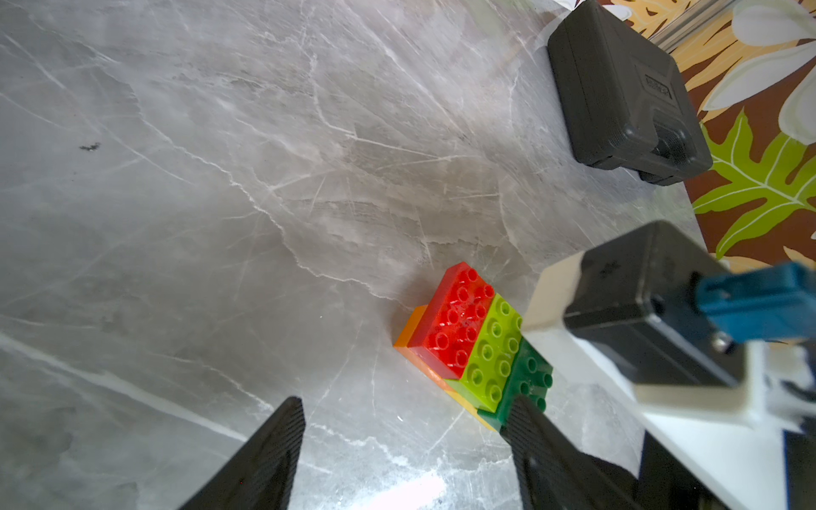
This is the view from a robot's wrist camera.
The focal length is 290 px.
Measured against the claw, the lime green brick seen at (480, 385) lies right.
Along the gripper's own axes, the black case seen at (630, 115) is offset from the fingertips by twenty-five centimetres to the right, seven centimetres up and twenty-eight centimetres forward.
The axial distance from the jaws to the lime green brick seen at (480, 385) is six centimetres.
